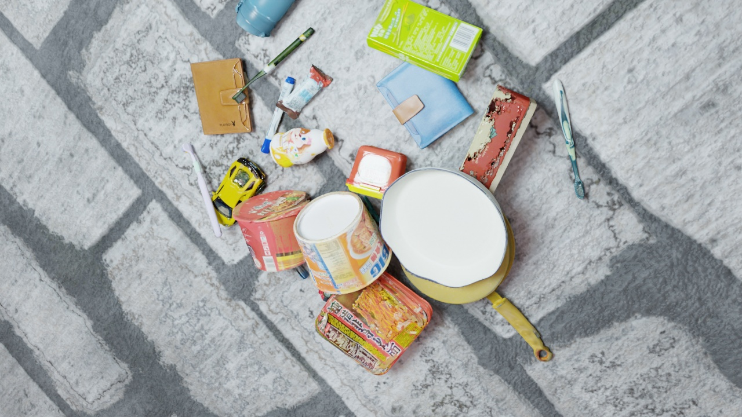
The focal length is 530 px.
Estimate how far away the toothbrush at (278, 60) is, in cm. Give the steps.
Edges: (235, 101), (312, 28)
Physical size parallel to the image plane ≈ 18.1 cm
Size in the image = √((312 − 235)² + (101 − 28)²) = 106 px
Distance = focal length × physical size ÷ size in the image = 530 × 18.1 ÷ 106 = 90.5 cm
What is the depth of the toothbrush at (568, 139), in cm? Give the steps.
Edges: (556, 79), (580, 199)
Physical size parallel to the image plane ≈ 18.7 cm
Size in the image = √((580 − 556)² + (199 − 79)²) = 122 px
Distance = focal length × physical size ÷ size in the image = 530 × 18.7 ÷ 122 = 81.2 cm
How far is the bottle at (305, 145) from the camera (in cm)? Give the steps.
Edges: (269, 152), (334, 139)
Physical size parallel to the image plane ≈ 11.4 cm
Size in the image = √((334 − 269)² + (152 − 139)²) = 66 px
Distance = focal length × physical size ÷ size in the image = 530 × 11.4 ÷ 66 = 91.5 cm
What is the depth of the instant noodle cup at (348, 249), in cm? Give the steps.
Edges: (314, 198), (364, 288)
Physical size parallel to the image plane ≈ 17.0 cm
Size in the image = √((364 − 314)² + (288 − 198)²) = 103 px
Distance = focal length × physical size ÷ size in the image = 530 × 17.0 ÷ 103 = 87.5 cm
